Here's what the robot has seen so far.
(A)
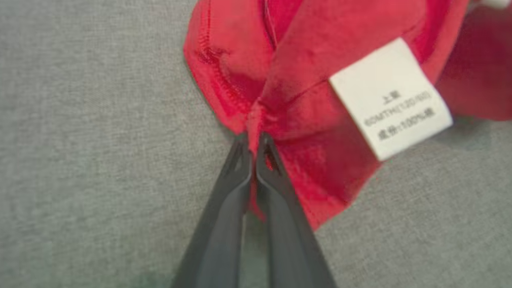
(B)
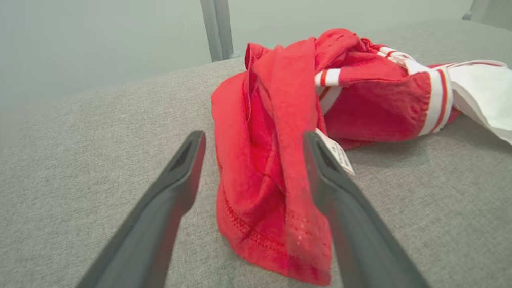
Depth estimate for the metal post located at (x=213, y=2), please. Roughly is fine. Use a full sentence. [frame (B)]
From where the picture was taken, the metal post located at (x=213, y=2) is about 0.60 m away.
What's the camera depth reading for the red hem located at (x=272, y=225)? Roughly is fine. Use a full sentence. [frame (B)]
The red hem located at (x=272, y=225) lies at roughly 0.16 m from the camera.
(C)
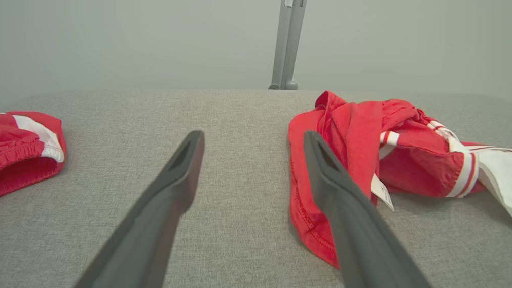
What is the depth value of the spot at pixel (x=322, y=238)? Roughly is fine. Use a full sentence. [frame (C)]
In camera coordinates, the spot at pixel (x=322, y=238) has a depth of 0.23 m.
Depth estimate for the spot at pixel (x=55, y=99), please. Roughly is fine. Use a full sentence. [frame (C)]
The range from the camera to the spot at pixel (x=55, y=99) is 0.39 m.
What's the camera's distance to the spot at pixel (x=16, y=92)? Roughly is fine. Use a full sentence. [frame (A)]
From where the picture was taken, the spot at pixel (x=16, y=92) is about 0.10 m away.
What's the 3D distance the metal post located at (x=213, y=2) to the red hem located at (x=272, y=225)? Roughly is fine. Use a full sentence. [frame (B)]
Taking depth into account, the metal post located at (x=213, y=2) and the red hem located at (x=272, y=225) are 0.61 m apart.
